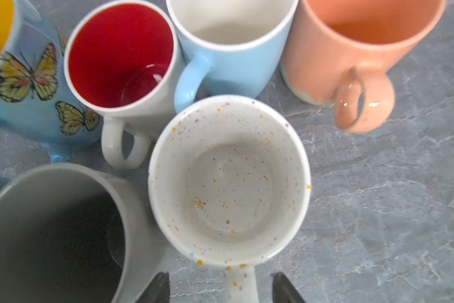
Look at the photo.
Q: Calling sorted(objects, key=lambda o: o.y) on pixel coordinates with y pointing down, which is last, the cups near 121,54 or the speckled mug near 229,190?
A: the speckled mug
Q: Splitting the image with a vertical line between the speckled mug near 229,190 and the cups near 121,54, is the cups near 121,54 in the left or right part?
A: left
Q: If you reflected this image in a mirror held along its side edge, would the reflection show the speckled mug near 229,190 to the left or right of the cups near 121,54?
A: left
